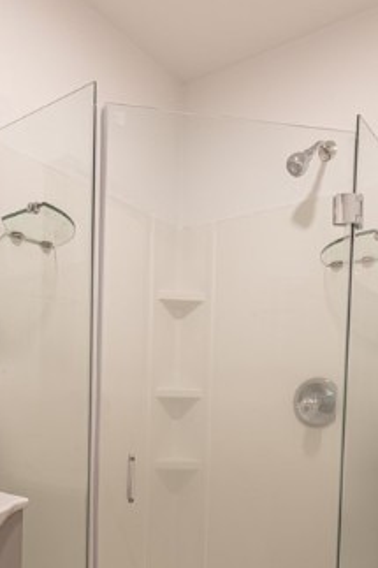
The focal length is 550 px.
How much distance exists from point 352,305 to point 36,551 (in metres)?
1.12

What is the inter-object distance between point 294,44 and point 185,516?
5.74ft

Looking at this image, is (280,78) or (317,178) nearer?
(317,178)

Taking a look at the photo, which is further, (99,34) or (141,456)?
(99,34)

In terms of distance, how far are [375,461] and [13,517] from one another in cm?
109

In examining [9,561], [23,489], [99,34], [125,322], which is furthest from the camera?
[99,34]

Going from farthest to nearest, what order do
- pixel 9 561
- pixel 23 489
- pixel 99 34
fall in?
pixel 99 34 → pixel 23 489 → pixel 9 561

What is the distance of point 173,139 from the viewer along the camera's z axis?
72.7 inches

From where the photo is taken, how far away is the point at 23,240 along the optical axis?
1630 millimetres

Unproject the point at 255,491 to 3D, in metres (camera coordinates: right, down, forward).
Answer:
(0.23, 0.72, 1.79)

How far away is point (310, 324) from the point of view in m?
1.75

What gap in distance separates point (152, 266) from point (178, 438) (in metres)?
0.61

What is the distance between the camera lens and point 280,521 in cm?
172

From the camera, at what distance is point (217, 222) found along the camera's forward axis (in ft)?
6.77

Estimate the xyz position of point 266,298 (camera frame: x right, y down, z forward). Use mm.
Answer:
(261, 72, 1914)

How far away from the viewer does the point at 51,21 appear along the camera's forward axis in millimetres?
1993

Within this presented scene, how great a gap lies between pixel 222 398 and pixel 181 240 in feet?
1.94

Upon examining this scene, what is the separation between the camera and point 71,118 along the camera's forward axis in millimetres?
1563

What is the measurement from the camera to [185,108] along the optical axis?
2538 millimetres

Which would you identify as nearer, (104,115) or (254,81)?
(104,115)

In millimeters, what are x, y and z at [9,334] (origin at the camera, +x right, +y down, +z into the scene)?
(-518, 163, 1594)

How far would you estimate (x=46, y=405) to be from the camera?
1.47 metres

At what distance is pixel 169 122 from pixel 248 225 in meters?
0.43
